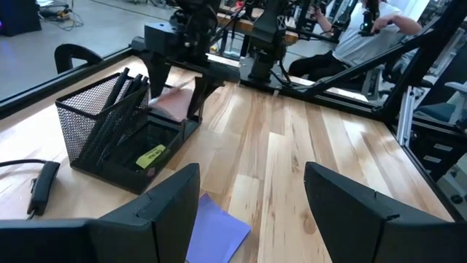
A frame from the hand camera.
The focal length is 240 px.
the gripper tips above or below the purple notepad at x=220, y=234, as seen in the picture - above
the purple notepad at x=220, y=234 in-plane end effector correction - 0.029 m left / 0.154 m down
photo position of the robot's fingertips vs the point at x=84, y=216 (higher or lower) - higher
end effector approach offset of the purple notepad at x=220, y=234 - 0.127 m
